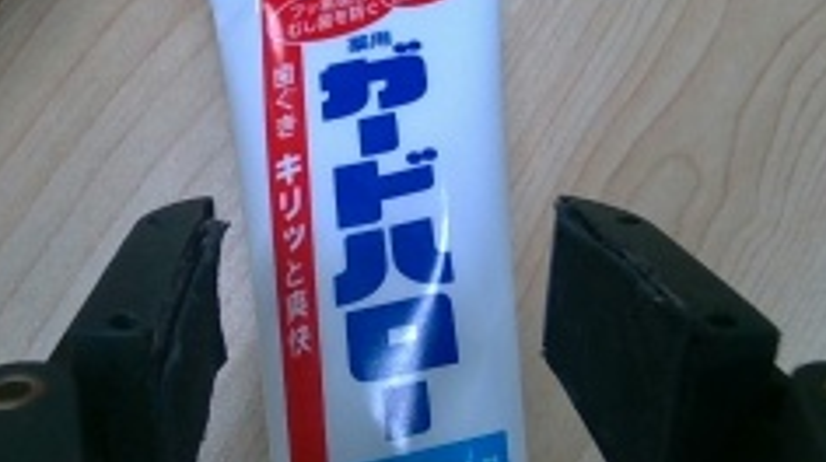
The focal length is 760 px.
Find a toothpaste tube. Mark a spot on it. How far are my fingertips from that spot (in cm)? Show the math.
Where the fingertips would meet: pixel (370, 264), depth ≈ 11.4 cm
Toothpaste tube: pixel (358, 47), depth ≈ 14.4 cm
Forward = object depth − fingertip depth = 14.4 − 11.4 = 3.0 cm
Right of the fingertips ≈ 0.0 cm
Down from the fingertips ≈ -3.9 cm
Total distance = √(forward² + right² + down²) = √(3.0² + 0.0² + (-3.9)²) = 4.9 cm
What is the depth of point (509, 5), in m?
0.165
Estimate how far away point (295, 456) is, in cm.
12.0
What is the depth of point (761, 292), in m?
0.152
